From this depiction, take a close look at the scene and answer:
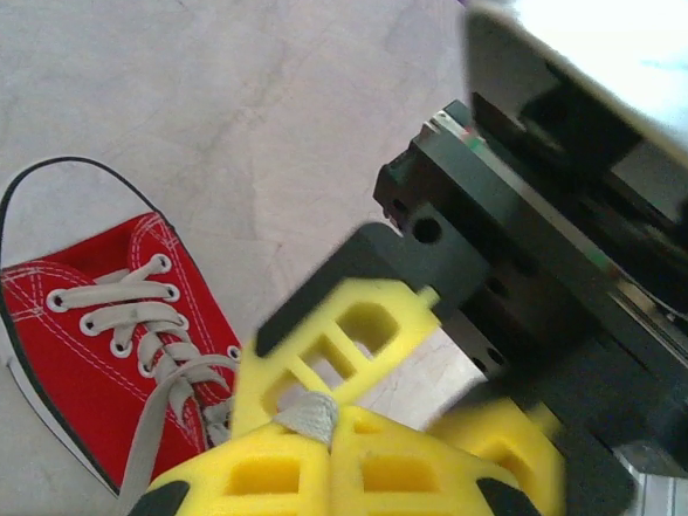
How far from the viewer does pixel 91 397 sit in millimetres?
181

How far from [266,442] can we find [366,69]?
415 millimetres

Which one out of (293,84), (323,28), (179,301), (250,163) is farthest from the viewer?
(323,28)

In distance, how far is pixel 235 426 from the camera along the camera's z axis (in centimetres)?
9.4

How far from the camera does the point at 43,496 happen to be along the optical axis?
18.4 centimetres

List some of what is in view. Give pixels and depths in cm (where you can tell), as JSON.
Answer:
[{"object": "lace", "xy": [308, 417]}, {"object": "sneaker", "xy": [88, 349], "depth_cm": 18.7}]

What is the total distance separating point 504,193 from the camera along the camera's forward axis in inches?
3.69

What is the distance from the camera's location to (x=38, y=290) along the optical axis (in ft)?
0.61

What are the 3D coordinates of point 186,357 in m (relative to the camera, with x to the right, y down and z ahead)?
(-0.063, 0.040, 0.181)

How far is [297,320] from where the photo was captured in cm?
9.5

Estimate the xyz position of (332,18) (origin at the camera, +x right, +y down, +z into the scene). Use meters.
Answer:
(-0.011, -0.234, 0.445)

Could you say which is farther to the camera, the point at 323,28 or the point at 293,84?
the point at 323,28

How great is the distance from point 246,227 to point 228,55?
15.5cm

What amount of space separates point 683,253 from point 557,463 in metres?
0.04

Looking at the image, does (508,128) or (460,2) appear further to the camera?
(460,2)

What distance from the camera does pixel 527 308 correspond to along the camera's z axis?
4.01 inches

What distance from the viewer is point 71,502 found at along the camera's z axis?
0.19 metres
